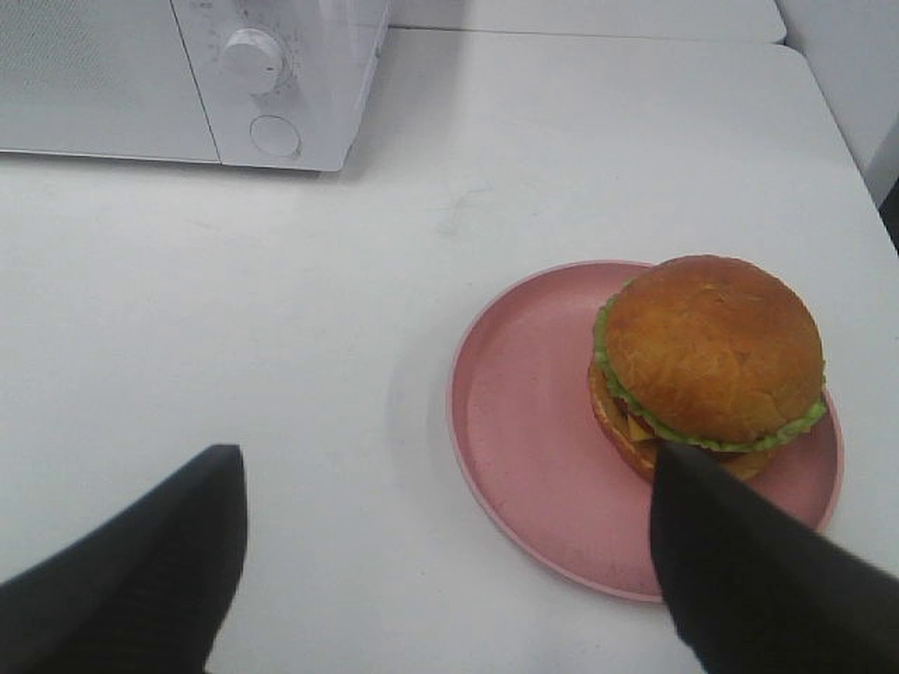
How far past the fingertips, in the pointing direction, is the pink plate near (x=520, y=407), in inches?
10.0in
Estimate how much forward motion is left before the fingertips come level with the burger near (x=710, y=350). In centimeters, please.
18.3cm
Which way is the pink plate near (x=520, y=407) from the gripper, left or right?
right
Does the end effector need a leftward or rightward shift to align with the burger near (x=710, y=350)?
right
